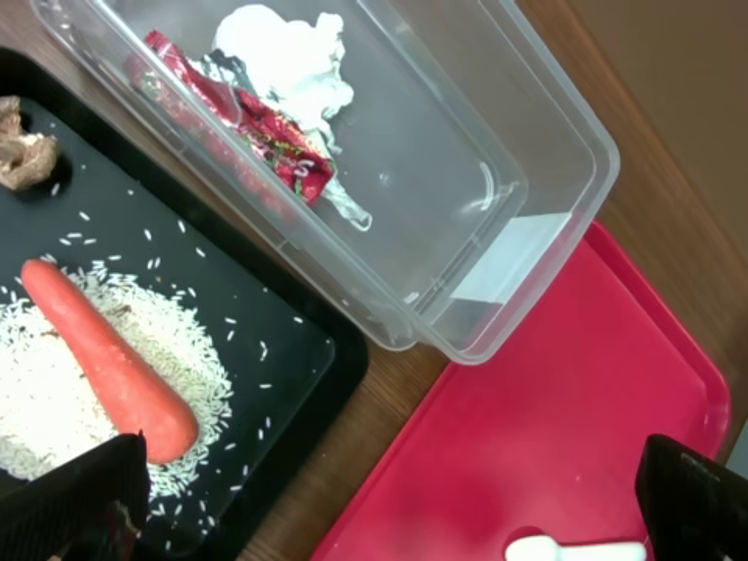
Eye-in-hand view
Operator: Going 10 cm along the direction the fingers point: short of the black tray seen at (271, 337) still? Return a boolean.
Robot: true
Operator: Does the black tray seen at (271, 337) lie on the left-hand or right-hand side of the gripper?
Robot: Left, judging by the image.
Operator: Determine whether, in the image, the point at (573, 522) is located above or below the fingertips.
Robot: The point at (573, 522) appears below the fingertips in the image.
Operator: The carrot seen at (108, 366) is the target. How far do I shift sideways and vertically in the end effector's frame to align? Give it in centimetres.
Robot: Aligning the claw with the carrot seen at (108, 366) in the tool frame takes 15.3 cm to the left and 8.5 cm down.
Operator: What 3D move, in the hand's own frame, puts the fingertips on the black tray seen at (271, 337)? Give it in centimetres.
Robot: The gripper should go 8.2 cm to the left, 10.7 cm down and 21.3 cm forward.
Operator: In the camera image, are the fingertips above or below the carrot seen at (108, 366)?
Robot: In the camera image, the fingertips are below the carrot seen at (108, 366).
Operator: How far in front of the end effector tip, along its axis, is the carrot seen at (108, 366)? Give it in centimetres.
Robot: 14.8 cm.
